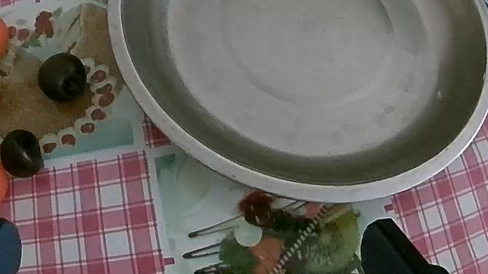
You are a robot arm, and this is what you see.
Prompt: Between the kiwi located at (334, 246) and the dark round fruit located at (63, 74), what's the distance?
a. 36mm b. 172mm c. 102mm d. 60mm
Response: b

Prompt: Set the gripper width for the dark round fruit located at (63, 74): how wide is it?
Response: 28mm

